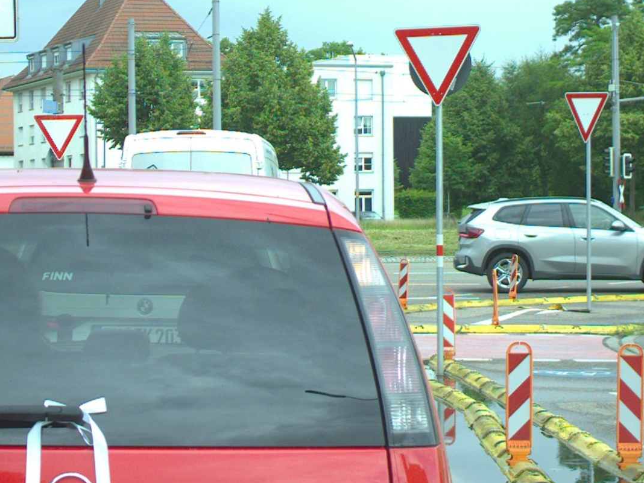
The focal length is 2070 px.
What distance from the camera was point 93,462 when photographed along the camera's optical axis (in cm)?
393

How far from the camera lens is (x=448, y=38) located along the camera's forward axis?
1924 centimetres

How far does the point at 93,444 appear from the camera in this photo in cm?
392

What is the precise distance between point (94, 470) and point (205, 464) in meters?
0.22

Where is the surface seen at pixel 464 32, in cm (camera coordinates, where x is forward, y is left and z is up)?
(1920, -132, 192)

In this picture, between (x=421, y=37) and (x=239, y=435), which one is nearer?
(x=239, y=435)

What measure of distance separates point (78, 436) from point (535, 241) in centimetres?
3197

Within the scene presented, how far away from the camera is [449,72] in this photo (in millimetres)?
19259

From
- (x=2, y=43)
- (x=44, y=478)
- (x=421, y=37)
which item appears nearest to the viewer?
(x=44, y=478)

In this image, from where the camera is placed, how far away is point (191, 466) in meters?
3.88

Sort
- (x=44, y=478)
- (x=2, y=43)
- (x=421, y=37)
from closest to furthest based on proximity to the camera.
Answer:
(x=44, y=478)
(x=421, y=37)
(x=2, y=43)

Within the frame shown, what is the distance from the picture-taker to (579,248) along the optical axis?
35.6 m

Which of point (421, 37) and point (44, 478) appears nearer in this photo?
point (44, 478)

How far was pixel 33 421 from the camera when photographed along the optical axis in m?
3.93

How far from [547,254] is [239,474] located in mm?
31908

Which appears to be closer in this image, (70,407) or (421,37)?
(70,407)

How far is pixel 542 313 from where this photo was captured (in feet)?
100

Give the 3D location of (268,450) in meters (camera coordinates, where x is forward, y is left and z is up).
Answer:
(3.97, 0.10, -0.40)

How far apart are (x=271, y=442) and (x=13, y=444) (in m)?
0.49

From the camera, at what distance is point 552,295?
3547cm

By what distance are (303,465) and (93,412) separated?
0.42m

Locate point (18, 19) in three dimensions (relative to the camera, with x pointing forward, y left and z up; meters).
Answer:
(23.12, 3.42, 2.48)

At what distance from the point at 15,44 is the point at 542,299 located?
12.1 meters
